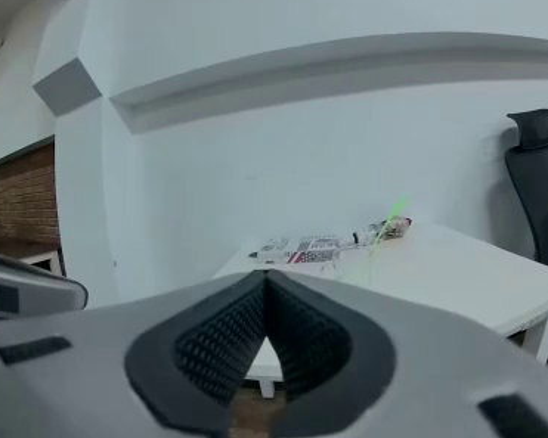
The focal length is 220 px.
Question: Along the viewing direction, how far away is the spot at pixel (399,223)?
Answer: The distance between the camera and the spot at pixel (399,223) comes out to 76.0 cm.

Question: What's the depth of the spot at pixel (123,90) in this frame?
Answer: The spot at pixel (123,90) lies at roughly 74.7 cm from the camera.

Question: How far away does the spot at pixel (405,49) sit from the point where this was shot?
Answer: The distance between the lens and the spot at pixel (405,49) is 69.1 cm.

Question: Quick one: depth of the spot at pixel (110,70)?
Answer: The spot at pixel (110,70) appears at a camera distance of 73.6 cm.

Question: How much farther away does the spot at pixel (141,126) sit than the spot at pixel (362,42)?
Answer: From the camera, the spot at pixel (141,126) is more distant than the spot at pixel (362,42) by 29.6 cm.

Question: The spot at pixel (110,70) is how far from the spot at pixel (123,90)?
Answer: The distance separating the spot at pixel (123,90) and the spot at pixel (110,70) is roughly 16.9 cm.

